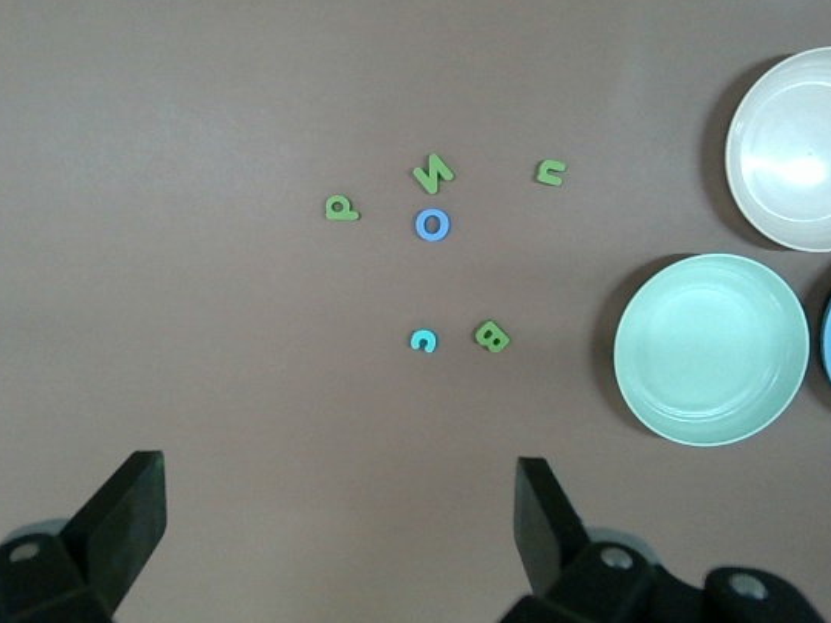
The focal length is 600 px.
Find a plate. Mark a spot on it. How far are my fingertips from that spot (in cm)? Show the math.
Where the fingertips would meet: at (341, 485), depth ≈ 16.4 cm
Plate: at (710, 346), depth ≈ 61.5 cm
Ahead = object depth − fingertip depth = 61.5 − 16.4 = 45.1 cm
Right of the fingertips ≈ 35.4 cm
Down from the fingertips ≈ 2.7 cm
Distance = √(ahead² + right² + down²) = √(45.1² + 35.4² + 2.7²) = 57.4 cm
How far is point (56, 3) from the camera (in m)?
0.58
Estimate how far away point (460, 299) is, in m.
0.61
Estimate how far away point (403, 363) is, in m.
0.62
